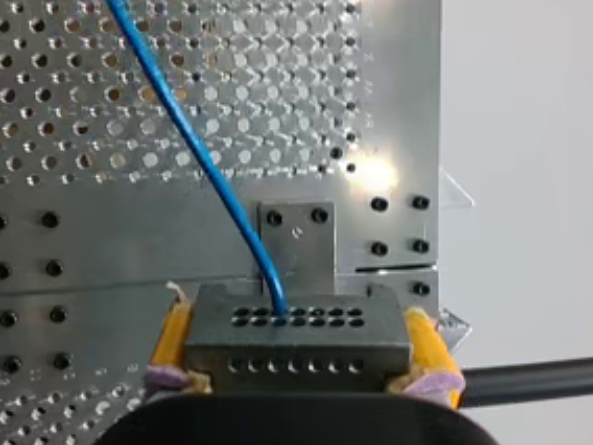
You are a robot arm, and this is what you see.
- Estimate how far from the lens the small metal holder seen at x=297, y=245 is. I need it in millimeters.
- 413 mm
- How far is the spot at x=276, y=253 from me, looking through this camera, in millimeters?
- 411 mm
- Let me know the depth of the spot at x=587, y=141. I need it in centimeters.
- 44.6 cm
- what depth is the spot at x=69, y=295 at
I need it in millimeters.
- 396 mm
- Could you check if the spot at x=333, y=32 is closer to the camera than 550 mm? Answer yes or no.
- Yes
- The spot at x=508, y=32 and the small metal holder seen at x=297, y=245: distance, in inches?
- 7.9 in
